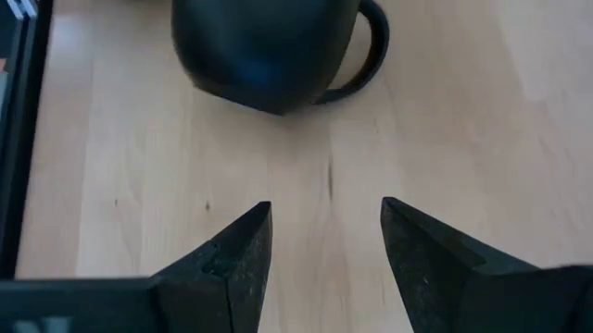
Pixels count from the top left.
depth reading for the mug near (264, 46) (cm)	14.5
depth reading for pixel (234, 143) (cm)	22.4
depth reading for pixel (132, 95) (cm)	24.4
